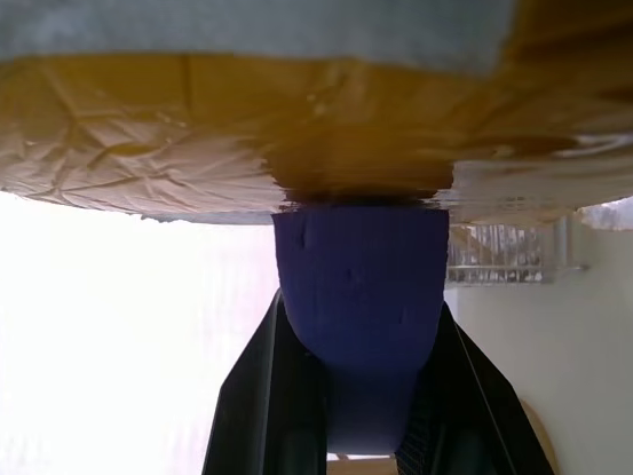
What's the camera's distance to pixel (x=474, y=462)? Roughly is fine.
0.06 metres
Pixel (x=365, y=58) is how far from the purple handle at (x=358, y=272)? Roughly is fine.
0.03 metres
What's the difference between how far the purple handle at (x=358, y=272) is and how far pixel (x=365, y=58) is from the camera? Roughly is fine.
0.02 metres
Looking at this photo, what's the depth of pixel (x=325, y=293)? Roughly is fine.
0.06 metres
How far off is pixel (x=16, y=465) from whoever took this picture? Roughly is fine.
0.52 metres
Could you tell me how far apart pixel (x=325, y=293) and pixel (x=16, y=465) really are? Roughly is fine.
0.64 metres
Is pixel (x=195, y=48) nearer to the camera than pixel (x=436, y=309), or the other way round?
pixel (x=195, y=48)
